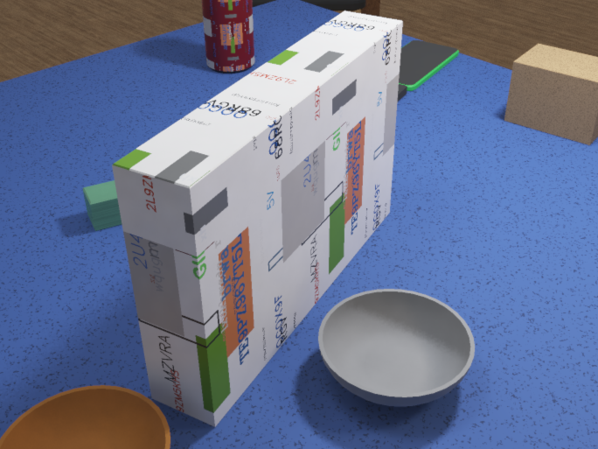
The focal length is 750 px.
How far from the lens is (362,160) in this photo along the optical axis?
0.621 meters

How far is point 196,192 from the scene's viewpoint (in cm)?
41.0

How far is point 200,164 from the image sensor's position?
42.2 centimetres

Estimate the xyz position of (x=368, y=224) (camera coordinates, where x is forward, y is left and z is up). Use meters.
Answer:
(0.679, -0.063, 0.000)

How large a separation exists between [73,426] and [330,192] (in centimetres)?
24.8

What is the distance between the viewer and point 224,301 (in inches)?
18.61

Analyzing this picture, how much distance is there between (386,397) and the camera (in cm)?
49.2

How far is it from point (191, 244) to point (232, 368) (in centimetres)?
12.1

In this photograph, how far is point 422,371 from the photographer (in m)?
0.546

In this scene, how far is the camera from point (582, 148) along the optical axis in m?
0.829

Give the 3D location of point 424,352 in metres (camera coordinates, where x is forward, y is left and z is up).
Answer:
(0.562, -0.094, -0.096)

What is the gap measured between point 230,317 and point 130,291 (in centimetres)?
17.4

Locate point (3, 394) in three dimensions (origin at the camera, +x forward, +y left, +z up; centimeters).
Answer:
(53.8, 21.1, -12.1)

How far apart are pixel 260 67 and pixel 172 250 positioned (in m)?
0.169

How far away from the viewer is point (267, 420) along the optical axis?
515mm

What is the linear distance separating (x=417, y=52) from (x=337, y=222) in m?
0.518

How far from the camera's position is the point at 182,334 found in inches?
18.68
